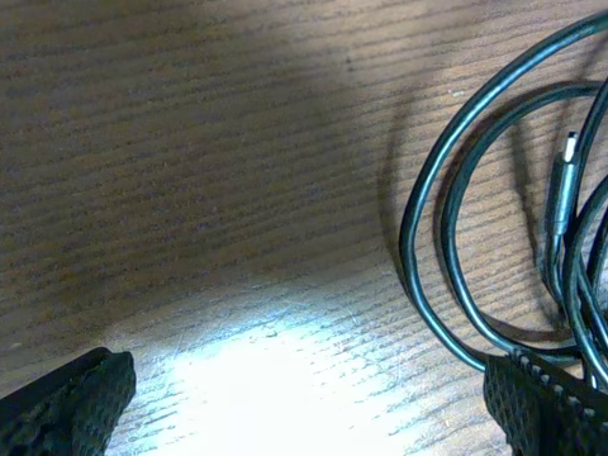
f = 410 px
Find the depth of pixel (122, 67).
Approximately 4.1 inches.
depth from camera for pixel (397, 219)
Approximately 5.1 inches.
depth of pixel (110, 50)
Approximately 4.1 inches.
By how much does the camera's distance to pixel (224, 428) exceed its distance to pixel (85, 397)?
Approximately 1.4 inches.
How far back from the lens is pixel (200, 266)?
Approximately 4.5 inches.
